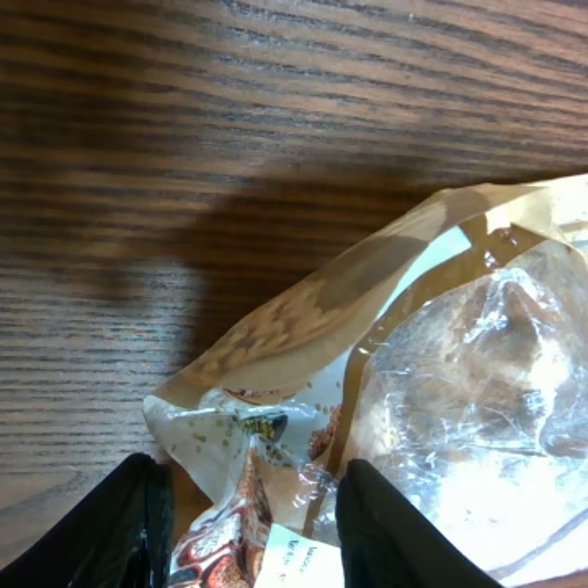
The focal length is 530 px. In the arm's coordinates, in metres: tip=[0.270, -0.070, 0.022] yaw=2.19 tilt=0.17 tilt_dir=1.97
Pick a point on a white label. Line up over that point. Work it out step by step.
White label: pixel (296, 562)
Going straight down, the gripper lands at: (244, 483)
Gap right in the image ≈ 0.007 m
Gap up in the image ≈ -0.011 m
Image right, in the arm's axes = (cos(yaw), sin(yaw)) = (cos(2.19), sin(2.19)) = (-0.580, 0.814)
Image up, in the arm's axes = (-sin(yaw), cos(yaw)) = (-0.814, -0.580)
Move = gap right · image right + gap up · image up = 0.007 · (-0.580, 0.814) + (-0.011) · (-0.814, -0.580) = (0.005, 0.012) m
New position = tip + move = (0.270, -0.070) + (0.005, 0.012) = (0.275, -0.058) m
Distance to move = √(0.005² + 0.012²) = 0.013 m
Lined up to begin with (within 0.02 m)? 0.013 < 0.02, so yes
